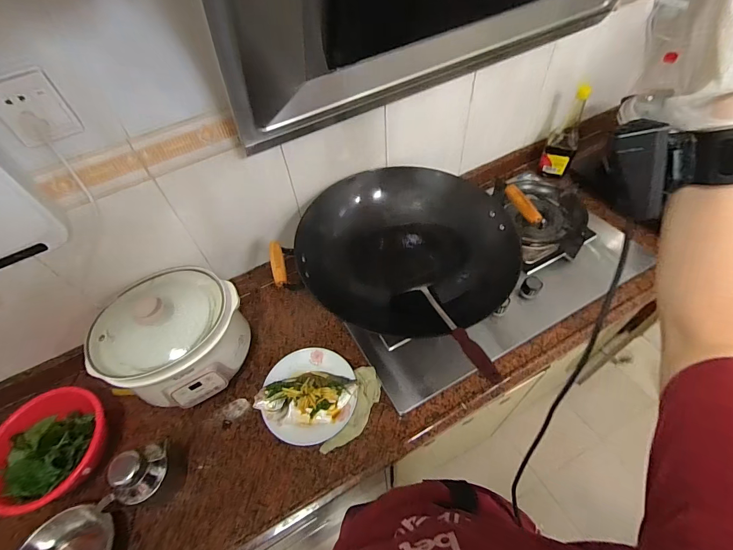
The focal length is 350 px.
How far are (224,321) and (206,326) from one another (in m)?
0.036

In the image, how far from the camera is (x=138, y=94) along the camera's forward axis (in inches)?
22.12

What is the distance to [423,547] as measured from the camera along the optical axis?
1.004ft

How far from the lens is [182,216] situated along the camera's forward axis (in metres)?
0.732

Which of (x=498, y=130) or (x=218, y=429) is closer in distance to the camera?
(x=218, y=429)

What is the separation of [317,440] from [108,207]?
599 millimetres

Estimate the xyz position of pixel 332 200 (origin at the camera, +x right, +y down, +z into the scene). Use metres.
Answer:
(-0.073, -0.157, 0.745)

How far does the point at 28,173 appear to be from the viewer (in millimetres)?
554

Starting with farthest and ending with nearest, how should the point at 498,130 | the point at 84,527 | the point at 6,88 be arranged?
the point at 498,130 > the point at 84,527 > the point at 6,88

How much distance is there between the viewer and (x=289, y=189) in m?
0.817

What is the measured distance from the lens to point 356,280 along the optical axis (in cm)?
81.5

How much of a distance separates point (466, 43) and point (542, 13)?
18.2cm

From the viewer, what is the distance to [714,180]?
247 millimetres

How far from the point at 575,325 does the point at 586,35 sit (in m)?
0.760

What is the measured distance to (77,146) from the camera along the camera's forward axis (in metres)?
0.556

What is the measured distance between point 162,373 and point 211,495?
0.253 metres

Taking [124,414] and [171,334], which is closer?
[171,334]

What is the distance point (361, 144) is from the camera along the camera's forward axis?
32.82 inches

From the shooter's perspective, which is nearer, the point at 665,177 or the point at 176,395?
the point at 665,177

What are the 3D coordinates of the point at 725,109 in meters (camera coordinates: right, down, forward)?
(0.225, -0.104, 0.234)

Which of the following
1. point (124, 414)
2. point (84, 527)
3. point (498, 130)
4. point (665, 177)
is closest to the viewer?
point (665, 177)

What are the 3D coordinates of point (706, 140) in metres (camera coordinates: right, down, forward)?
(0.226, -0.090, 0.248)

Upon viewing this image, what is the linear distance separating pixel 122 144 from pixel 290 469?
673mm
